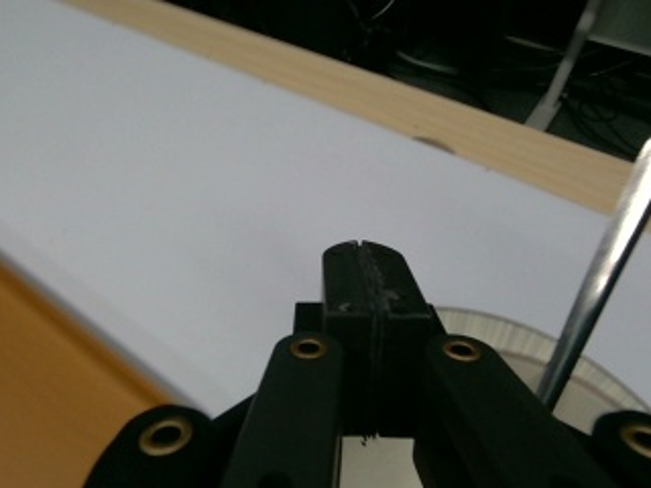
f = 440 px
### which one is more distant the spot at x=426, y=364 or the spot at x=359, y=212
The spot at x=359, y=212.

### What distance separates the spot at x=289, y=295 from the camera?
9.6 in.

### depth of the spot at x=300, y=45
52.0 in.

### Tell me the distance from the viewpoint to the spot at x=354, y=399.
3.1 in.

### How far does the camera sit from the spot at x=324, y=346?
2.9 in.

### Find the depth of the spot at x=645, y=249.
10.5 in.

